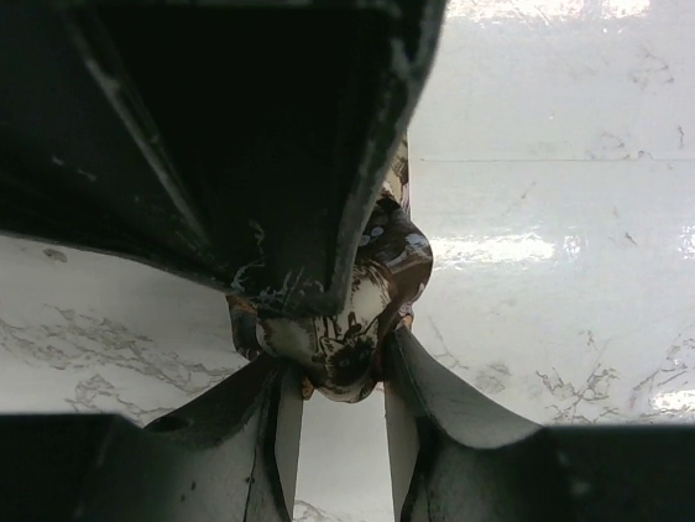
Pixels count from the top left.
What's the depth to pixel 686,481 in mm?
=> Approximately 31 mm.
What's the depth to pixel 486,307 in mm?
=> Approximately 169 mm.
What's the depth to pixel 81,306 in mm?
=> Approximately 162 mm.
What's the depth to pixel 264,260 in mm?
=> Approximately 78 mm.
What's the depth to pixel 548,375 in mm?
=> Approximately 178 mm.
